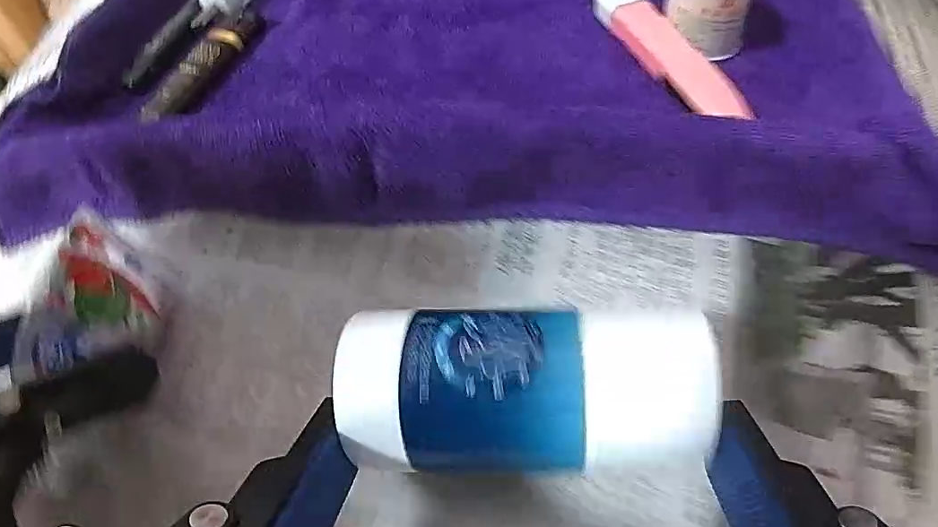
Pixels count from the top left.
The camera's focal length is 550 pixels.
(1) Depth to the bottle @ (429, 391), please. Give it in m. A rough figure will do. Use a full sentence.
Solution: From the viewpoint of this photo, the bottle @ (429, 391) is 0.10 m away.
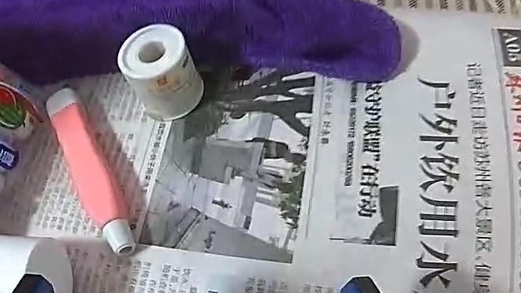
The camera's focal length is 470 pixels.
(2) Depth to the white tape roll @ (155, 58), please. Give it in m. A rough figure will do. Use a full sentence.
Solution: From the viewpoint of this photo, the white tape roll @ (155, 58) is 0.19 m away.
